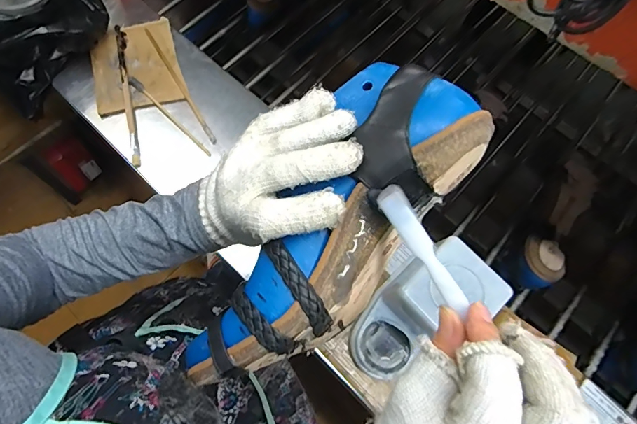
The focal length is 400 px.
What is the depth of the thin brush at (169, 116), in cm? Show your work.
Edges: (128, 78), (211, 153)
Physical size across the view ≈ 19.1 cm
Size in pixels = sqrt((211 - 128)^2 + (153 - 78)^2) = 112 px
Depth = focal length * physical size / size in pixels = 400 * 19.1 / 112 = 68.2 cm
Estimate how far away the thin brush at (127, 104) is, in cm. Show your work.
Edges: (119, 25), (136, 168)
Physical size across the view ≈ 24.6 cm
Size in pixels = sqrt((136 - 119)^2 + (168 - 25)^2) = 144 px
Depth = focal length * physical size / size in pixels = 400 * 24.6 / 144 = 68.3 cm
